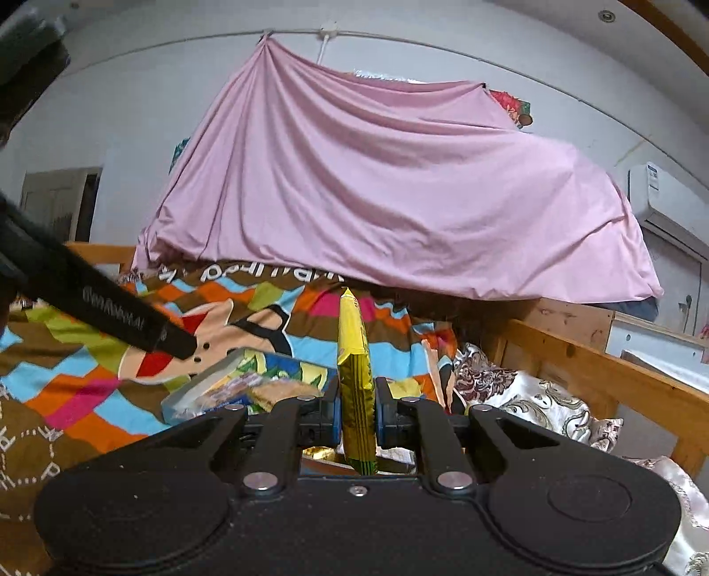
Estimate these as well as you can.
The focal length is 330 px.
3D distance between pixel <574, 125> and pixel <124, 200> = 213.6 centimetres
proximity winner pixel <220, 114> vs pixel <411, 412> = pixel <411, 412>
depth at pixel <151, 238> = 88.2 centimetres
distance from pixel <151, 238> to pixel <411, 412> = 105.9 centimetres
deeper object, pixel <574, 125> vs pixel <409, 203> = pixel <574, 125>
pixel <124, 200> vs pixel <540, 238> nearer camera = pixel <540, 238>
